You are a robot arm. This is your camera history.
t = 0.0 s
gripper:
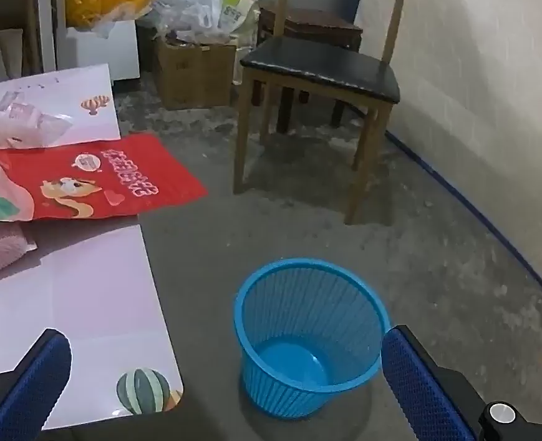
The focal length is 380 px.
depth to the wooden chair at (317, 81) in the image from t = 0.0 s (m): 0.85
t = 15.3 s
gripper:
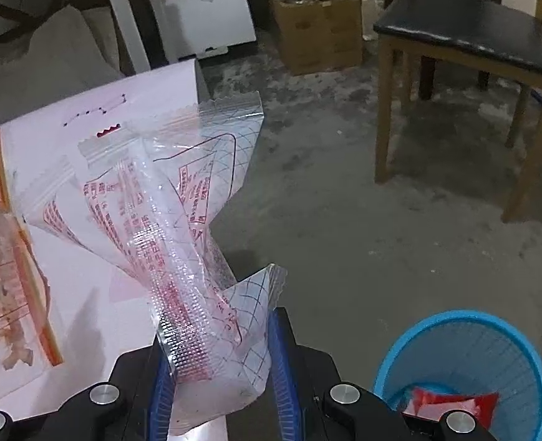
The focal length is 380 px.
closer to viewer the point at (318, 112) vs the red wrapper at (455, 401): red wrapper at (455, 401)
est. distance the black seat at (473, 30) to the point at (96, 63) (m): 1.13
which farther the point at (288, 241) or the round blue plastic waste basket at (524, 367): point at (288, 241)
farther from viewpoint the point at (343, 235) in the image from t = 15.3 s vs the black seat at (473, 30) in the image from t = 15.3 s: point at (343, 235) in the image from t = 15.3 s
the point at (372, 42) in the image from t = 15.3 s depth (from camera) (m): 1.37
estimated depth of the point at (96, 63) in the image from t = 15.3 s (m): 1.14
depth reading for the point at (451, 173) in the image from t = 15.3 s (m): 0.91
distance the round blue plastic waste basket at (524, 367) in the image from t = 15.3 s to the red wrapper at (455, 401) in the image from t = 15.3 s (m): 0.13
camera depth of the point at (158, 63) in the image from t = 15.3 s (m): 1.38
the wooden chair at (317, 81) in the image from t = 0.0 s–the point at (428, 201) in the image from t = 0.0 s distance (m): 0.64
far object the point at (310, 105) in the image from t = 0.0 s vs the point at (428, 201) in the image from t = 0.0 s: point at (310, 105) in the image from t = 0.0 s
